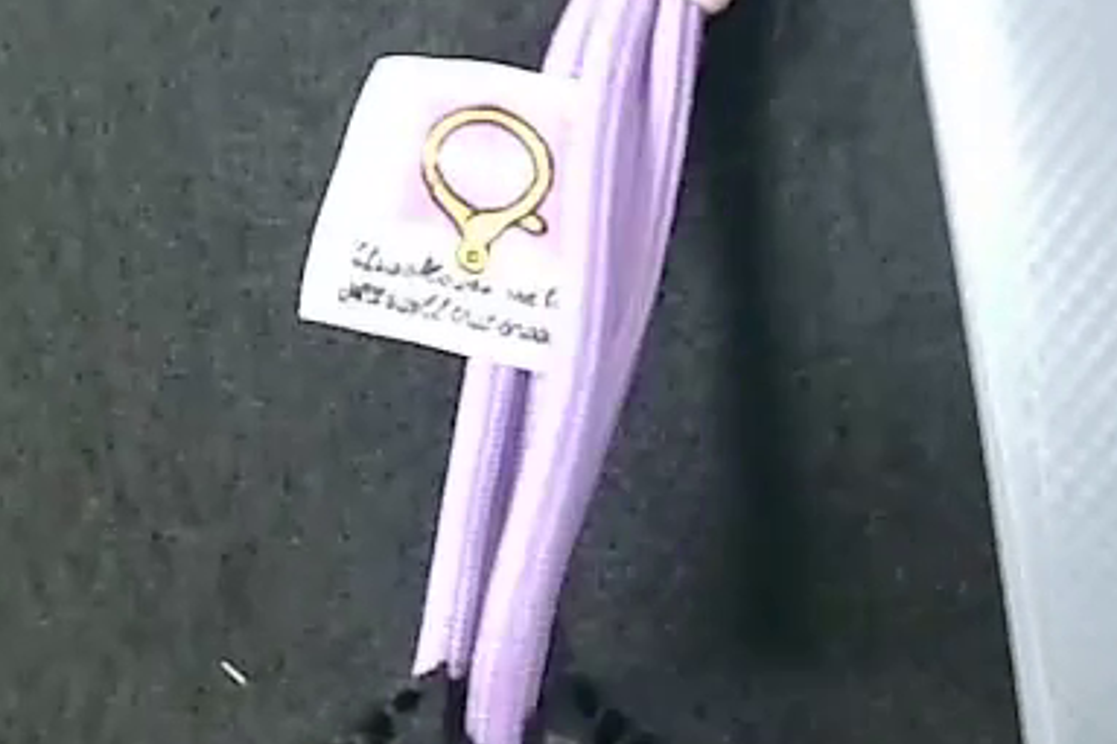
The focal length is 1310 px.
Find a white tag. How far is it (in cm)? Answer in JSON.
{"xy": [438, 237], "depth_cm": 13.1}
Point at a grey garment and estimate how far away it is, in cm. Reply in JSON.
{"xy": [16, 462], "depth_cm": 18.6}
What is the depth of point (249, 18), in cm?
16.9
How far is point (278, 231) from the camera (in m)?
0.169
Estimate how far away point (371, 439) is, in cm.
16.7
